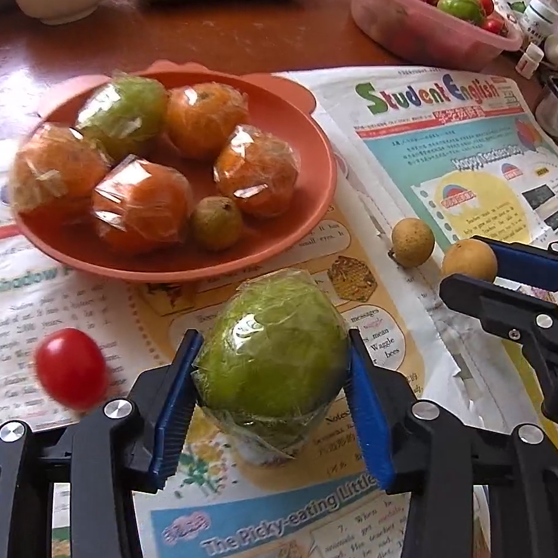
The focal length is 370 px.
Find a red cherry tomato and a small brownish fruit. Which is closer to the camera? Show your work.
Red cherry tomato: at (71, 368), depth ≈ 10.9 cm
Small brownish fruit: at (216, 223), depth ≈ 14.9 cm
Depths: 10.9 < 14.9
Closer: red cherry tomato
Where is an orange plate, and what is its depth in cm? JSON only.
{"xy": [304, 212], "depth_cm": 16.3}
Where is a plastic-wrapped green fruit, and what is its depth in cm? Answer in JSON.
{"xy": [272, 346], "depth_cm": 9.2}
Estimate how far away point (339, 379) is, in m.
0.101
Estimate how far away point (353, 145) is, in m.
0.217
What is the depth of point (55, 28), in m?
0.260
